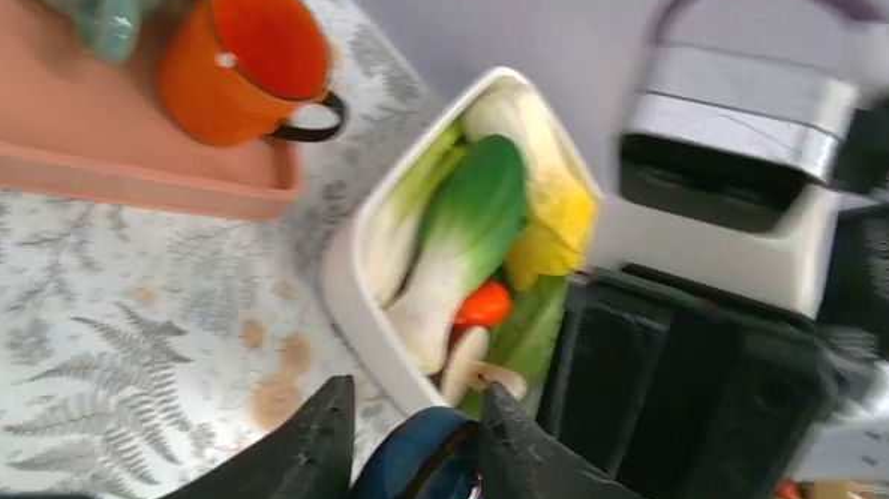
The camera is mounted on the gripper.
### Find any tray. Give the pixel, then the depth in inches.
<6, 135>, 14.4 inches

